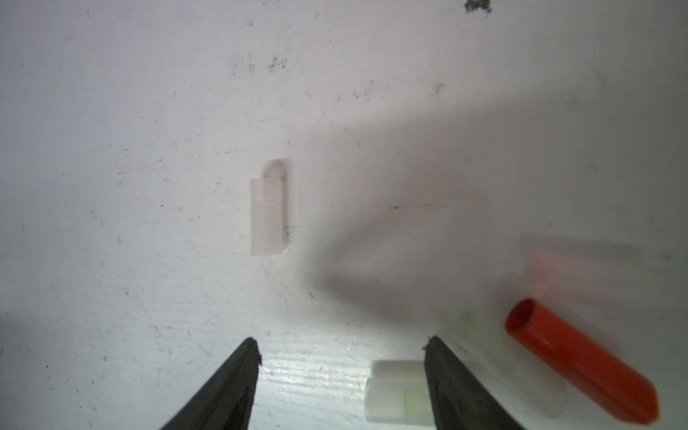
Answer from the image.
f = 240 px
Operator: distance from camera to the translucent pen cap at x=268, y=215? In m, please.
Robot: 0.128 meters
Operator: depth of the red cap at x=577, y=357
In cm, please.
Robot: 7.9 centimeters
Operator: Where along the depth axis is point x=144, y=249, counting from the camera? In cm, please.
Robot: 15.7 centimeters
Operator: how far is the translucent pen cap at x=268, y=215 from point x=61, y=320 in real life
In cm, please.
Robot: 19.7 centimeters
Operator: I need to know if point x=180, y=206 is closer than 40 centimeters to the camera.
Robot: Yes
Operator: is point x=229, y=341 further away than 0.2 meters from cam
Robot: No
